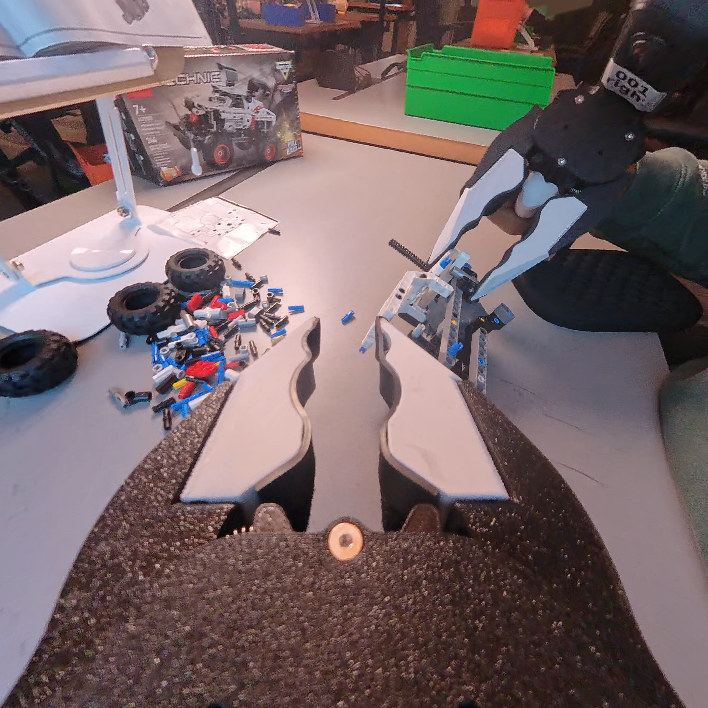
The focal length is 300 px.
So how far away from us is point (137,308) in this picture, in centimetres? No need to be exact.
Its depth is about 28 centimetres.
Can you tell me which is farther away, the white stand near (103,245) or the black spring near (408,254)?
It would be the white stand.
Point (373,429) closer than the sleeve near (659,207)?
Yes.
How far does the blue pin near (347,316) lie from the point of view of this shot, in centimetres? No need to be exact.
Roughly 29 centimetres from the viewpoint.
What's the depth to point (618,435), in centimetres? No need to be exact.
It's about 23 centimetres away.
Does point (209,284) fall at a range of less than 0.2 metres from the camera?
No.
